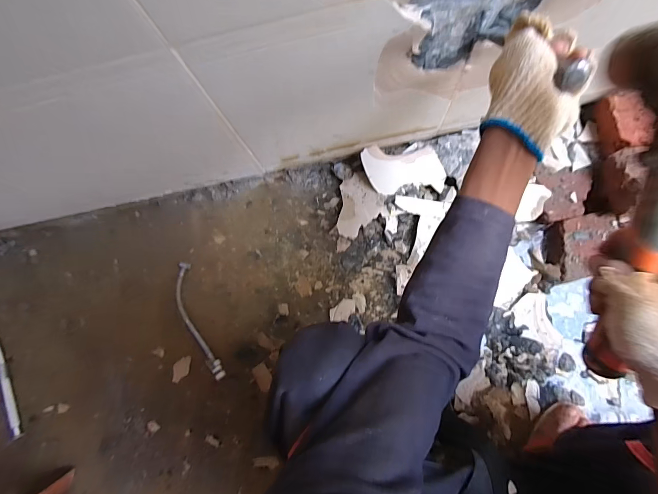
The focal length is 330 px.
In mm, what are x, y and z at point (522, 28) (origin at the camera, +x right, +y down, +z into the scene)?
(177, -200, 306)

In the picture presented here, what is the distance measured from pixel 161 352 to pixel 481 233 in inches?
23.91

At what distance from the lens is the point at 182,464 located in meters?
0.606

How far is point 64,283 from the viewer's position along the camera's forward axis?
67.3 centimetres

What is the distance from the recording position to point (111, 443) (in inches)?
23.98

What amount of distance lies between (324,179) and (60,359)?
616mm

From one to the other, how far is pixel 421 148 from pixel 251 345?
49.5 cm

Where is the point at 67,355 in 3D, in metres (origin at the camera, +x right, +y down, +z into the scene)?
(-0.500, 0.208, 0.640)

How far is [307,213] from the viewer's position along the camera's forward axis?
681 millimetres

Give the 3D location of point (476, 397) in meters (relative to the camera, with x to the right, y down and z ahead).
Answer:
(0.261, 0.265, 0.592)

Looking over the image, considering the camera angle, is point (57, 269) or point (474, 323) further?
point (57, 269)

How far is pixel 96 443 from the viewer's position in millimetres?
608

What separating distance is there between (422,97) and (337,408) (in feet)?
1.450

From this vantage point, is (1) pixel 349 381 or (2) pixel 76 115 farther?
(2) pixel 76 115

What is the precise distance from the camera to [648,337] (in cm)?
24.2

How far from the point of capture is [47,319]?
659 millimetres

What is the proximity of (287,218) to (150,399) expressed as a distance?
42.9 cm

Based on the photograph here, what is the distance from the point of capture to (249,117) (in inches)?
18.20

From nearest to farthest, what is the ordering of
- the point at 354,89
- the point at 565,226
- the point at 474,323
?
the point at 474,323, the point at 354,89, the point at 565,226

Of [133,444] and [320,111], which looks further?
[133,444]

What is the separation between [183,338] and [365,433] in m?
0.516

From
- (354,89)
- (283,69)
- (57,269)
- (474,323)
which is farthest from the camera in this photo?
(57,269)

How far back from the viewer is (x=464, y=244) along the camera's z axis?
0.307 meters
